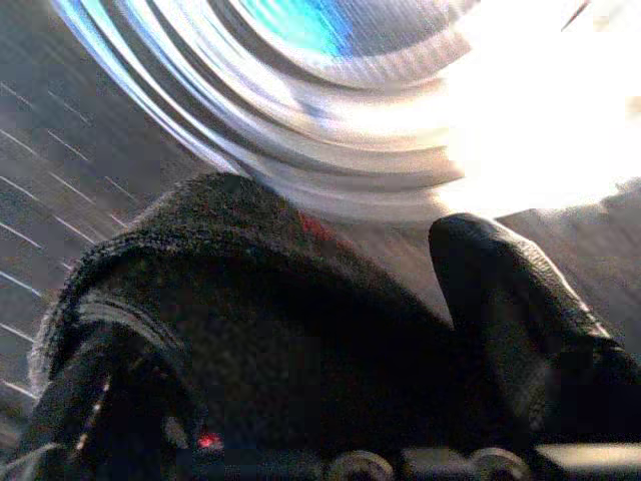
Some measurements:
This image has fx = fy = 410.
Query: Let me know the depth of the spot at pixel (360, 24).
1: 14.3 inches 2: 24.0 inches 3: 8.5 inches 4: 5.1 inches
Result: 1
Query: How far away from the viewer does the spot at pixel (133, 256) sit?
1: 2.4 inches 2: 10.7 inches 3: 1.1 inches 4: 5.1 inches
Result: 1
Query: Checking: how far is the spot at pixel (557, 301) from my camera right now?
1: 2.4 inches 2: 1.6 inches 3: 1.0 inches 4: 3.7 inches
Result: 1
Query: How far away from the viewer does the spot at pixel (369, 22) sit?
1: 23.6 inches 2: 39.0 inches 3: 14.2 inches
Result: 3
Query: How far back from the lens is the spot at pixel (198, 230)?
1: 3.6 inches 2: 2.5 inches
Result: 2
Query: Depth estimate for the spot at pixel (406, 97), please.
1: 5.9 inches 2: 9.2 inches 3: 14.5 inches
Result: 3
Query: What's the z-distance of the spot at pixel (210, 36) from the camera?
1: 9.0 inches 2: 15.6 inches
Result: 2
